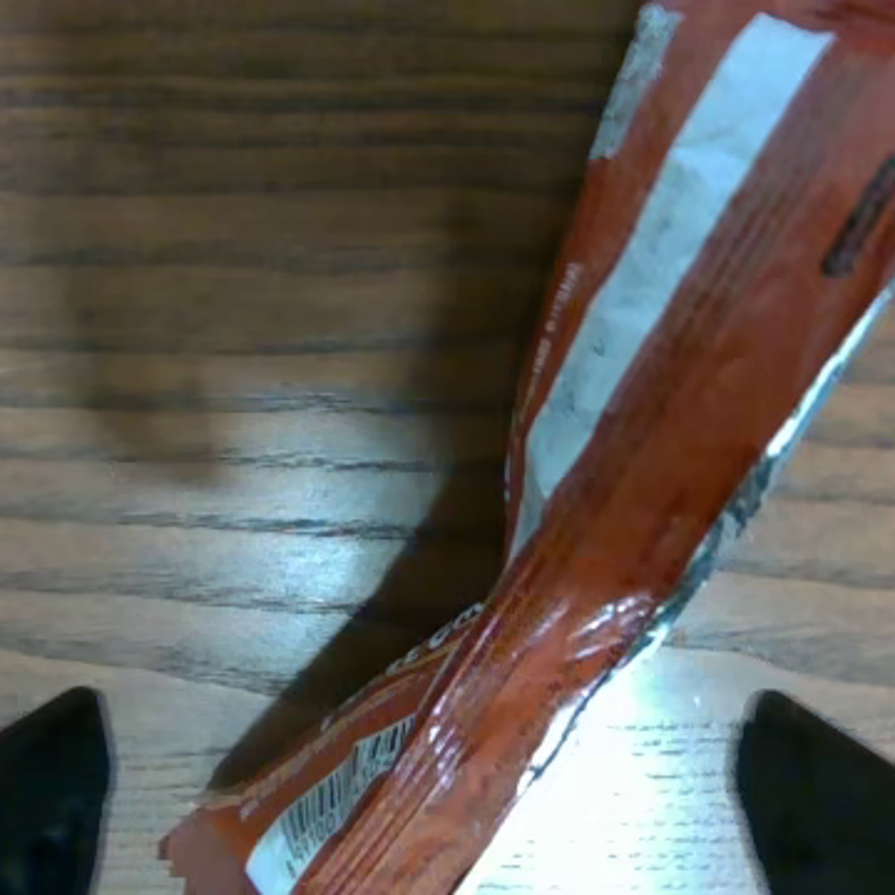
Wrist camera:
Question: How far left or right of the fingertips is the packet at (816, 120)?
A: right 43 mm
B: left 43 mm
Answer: A

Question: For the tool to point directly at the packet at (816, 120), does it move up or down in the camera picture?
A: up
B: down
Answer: A

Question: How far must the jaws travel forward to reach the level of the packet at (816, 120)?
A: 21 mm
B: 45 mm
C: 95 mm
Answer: A

